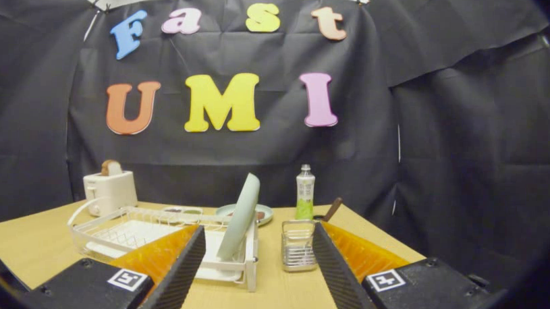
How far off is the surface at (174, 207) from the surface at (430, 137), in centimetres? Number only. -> 113.0
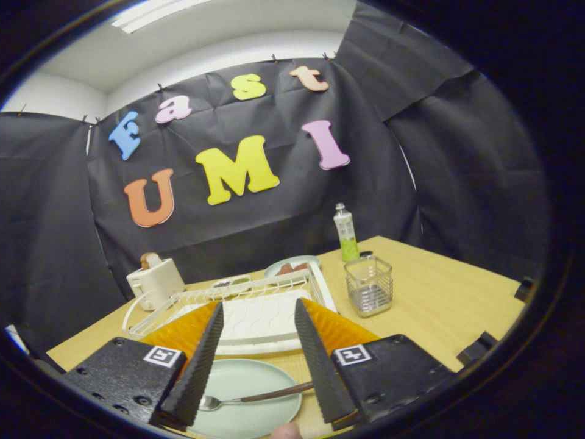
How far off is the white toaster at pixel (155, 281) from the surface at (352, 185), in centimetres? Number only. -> 94.5
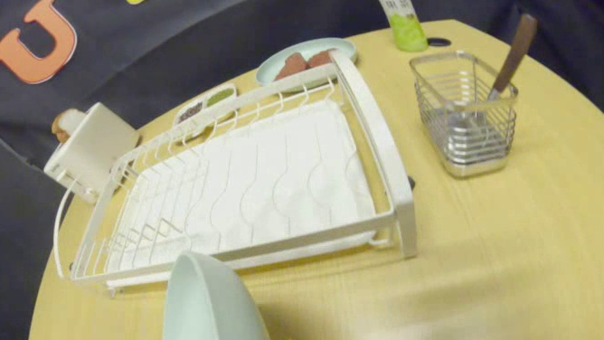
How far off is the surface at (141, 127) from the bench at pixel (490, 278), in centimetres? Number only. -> 88.1
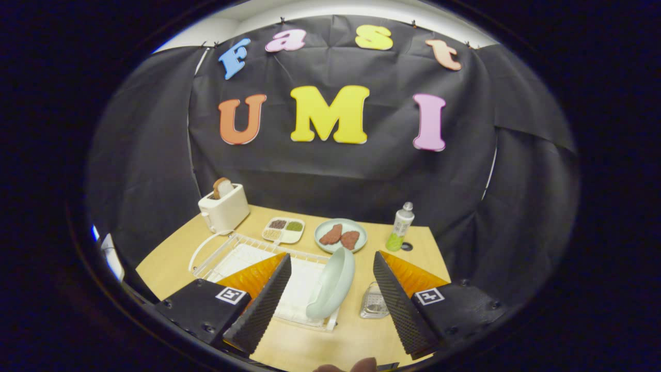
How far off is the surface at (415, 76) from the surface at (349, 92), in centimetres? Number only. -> 34.3
